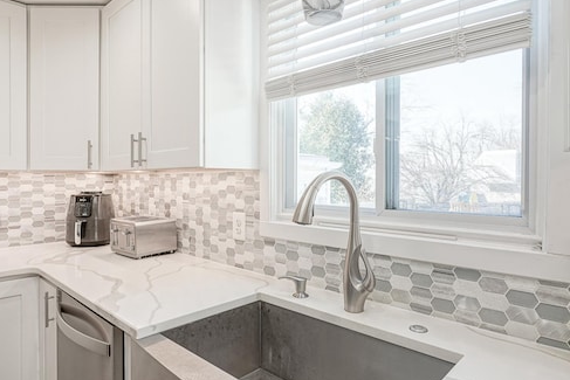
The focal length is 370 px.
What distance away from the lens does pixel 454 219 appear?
114 cm

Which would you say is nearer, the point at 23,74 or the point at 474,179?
the point at 474,179

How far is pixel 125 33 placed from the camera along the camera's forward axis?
1825mm

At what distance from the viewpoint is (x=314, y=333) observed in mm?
1185

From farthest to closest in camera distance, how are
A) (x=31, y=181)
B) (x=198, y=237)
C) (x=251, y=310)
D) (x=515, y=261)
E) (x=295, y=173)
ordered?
(x=31, y=181) > (x=198, y=237) > (x=295, y=173) > (x=251, y=310) > (x=515, y=261)

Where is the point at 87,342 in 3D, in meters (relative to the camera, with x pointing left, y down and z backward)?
(0.67, 0.51, -1.21)

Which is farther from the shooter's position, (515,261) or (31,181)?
(31,181)

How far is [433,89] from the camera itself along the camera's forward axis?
121cm

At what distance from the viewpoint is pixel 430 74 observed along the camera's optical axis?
4.01 feet

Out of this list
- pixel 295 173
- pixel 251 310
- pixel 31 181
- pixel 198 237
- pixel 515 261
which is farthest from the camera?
pixel 31 181

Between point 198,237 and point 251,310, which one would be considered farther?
point 198,237

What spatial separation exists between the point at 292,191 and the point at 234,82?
0.52 meters

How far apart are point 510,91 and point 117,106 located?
1752 millimetres

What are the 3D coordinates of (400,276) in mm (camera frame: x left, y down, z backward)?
(-366, 275, -1188)

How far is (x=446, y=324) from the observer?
1.07 metres

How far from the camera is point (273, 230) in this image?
1529 mm

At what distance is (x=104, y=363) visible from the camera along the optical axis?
3.72 ft

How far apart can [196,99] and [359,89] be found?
63cm

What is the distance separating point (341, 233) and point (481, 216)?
44 cm

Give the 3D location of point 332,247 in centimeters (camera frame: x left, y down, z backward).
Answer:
(-17, 21, -134)

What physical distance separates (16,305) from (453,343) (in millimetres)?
1781

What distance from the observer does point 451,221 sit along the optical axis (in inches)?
45.3

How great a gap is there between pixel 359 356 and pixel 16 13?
2347 mm
